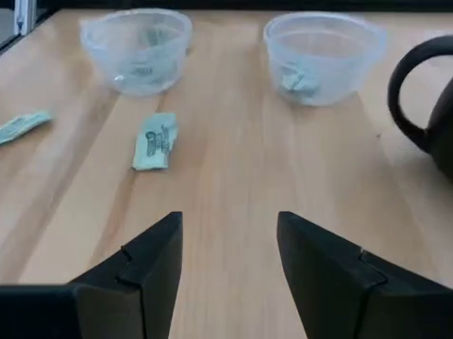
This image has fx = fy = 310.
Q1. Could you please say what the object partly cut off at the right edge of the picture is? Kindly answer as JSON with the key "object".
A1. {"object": "dark mug-like item with a curved handle"}

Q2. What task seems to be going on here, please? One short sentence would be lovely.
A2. The gripper seems to be sorting small packets into clear plastic bowls.

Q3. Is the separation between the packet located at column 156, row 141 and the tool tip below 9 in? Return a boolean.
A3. True

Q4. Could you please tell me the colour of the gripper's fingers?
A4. Black

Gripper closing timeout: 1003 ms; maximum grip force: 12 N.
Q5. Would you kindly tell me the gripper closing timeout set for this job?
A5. 1003 ms

